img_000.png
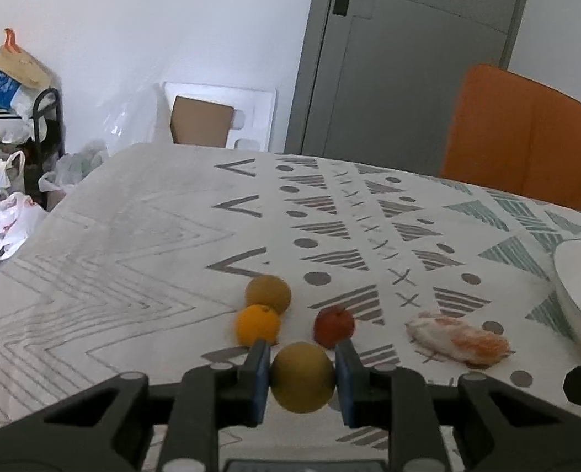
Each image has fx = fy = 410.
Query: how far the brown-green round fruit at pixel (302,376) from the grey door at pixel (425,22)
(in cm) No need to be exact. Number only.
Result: 170
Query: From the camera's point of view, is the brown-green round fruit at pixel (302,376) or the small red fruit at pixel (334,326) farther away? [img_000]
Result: small red fruit
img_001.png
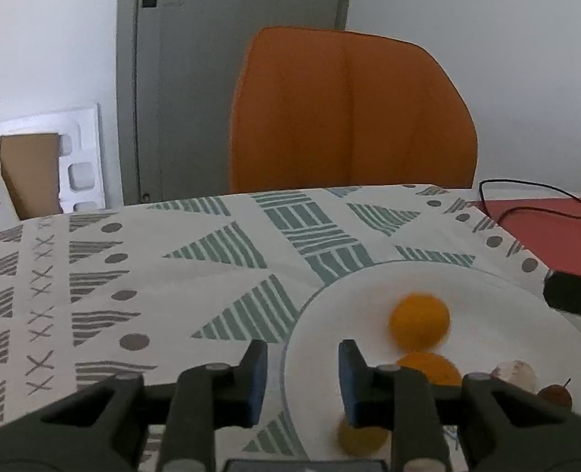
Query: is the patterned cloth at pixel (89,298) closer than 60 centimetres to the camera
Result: Yep
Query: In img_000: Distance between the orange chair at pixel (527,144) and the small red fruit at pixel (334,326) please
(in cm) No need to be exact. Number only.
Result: 75
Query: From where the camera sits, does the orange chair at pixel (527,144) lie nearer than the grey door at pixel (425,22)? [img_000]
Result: Yep
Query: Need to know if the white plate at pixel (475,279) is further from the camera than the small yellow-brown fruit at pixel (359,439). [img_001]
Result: Yep
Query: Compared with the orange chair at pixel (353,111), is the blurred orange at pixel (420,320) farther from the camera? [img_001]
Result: Nope
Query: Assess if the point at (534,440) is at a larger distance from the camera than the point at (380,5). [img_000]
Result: Nope
